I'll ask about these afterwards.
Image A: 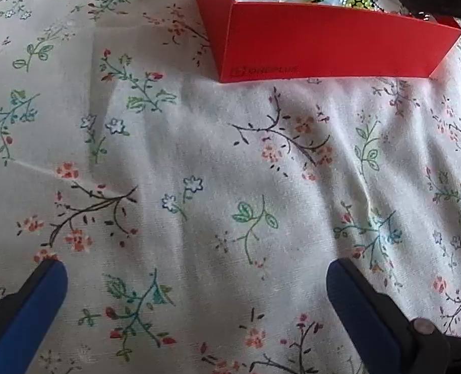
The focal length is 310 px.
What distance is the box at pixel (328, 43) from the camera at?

around 16 centimetres

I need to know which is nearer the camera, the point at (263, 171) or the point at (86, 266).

the point at (86, 266)

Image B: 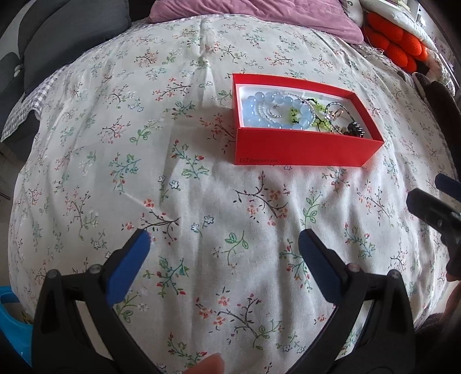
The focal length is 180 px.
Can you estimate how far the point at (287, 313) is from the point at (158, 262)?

around 13 centimetres

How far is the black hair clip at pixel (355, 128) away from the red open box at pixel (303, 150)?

around 8 centimetres

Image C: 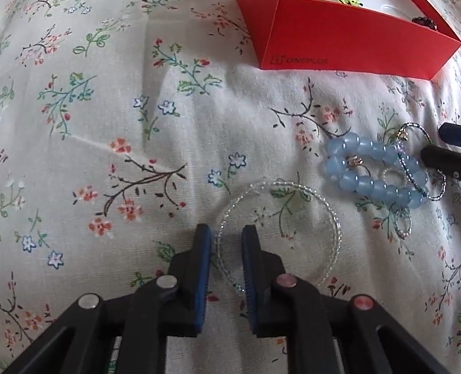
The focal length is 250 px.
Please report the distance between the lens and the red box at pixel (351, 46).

around 13 centimetres

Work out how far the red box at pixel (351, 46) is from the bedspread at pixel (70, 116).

around 18 centimetres

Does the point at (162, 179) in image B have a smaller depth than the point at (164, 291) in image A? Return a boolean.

false

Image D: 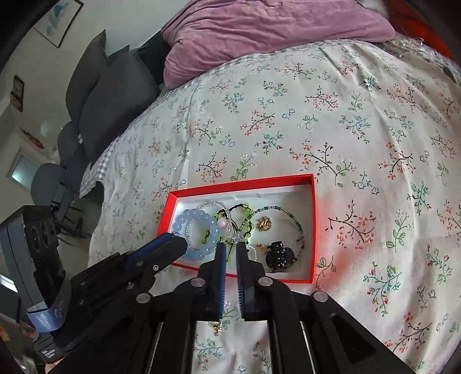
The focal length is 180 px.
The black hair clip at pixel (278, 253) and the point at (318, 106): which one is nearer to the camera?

the black hair clip at pixel (278, 253)

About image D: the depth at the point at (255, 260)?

around 16 centimetres

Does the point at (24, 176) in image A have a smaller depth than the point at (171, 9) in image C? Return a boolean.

true

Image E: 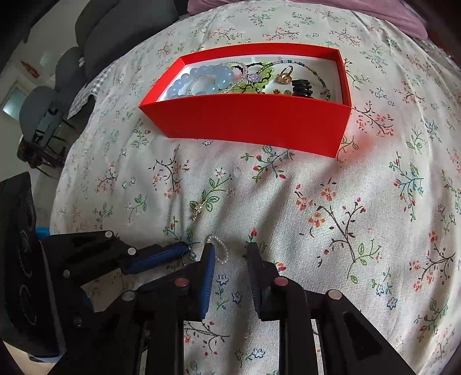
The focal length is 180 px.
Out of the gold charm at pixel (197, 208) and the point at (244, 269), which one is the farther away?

the gold charm at pixel (197, 208)

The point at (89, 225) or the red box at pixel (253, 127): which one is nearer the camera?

the red box at pixel (253, 127)

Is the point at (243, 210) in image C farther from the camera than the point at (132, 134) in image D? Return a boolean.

false

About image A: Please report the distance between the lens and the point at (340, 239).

around 15 centimetres

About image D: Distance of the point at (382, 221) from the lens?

around 13 centimetres

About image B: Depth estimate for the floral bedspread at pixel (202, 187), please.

around 17 centimetres

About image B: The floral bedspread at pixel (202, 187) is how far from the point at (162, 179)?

around 4 centimetres

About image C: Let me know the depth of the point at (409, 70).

around 16 centimetres

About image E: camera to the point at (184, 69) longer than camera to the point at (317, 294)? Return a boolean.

true

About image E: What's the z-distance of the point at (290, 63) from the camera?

around 12 centimetres

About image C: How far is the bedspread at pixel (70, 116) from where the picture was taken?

around 12 centimetres

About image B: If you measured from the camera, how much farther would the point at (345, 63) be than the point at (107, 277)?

around 22 centimetres

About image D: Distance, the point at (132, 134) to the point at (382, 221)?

around 68 centimetres

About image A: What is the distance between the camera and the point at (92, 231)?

around 13 centimetres

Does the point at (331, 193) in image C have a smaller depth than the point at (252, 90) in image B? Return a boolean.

true

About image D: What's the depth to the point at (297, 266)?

around 13 centimetres

